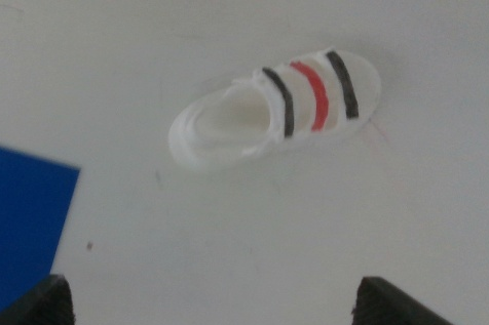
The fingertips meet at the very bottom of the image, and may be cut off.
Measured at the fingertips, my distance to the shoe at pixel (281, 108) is 0.148 m.
